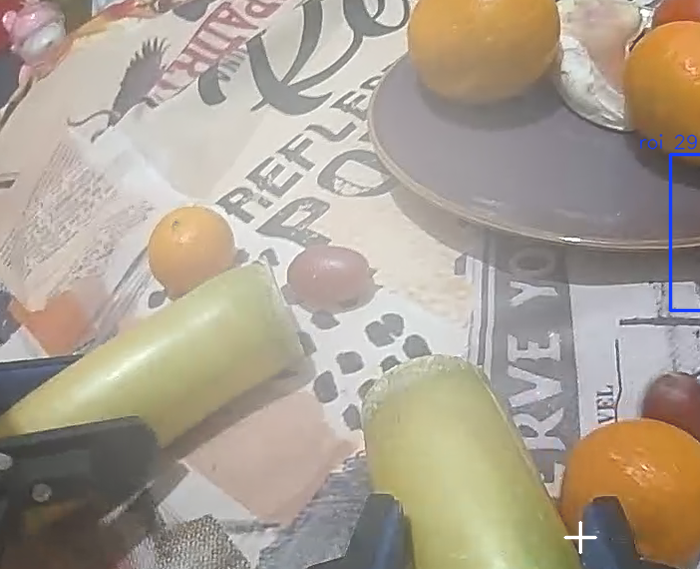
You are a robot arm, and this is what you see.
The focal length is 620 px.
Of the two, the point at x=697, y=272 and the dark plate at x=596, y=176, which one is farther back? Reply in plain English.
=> The dark plate at x=596, y=176 is further away.
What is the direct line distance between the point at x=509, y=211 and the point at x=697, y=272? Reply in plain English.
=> The distance is about 6.7 centimetres.
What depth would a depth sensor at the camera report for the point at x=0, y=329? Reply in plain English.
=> It's 25.1 centimetres away.
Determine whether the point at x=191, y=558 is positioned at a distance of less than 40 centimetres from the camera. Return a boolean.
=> true
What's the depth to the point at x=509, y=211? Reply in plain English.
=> It's 20.7 centimetres away.
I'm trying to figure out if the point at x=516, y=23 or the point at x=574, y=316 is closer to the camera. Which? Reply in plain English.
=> The point at x=574, y=316 is the nearer one.
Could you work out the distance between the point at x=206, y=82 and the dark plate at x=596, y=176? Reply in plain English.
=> roughly 21.6 centimetres
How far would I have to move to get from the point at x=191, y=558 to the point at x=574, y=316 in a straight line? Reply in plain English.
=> Just about 13.0 centimetres.
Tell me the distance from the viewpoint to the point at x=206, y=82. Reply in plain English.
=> Approximately 32.7 centimetres.
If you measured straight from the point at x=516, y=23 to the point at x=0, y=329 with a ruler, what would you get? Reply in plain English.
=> Somewhere around 25.4 centimetres.
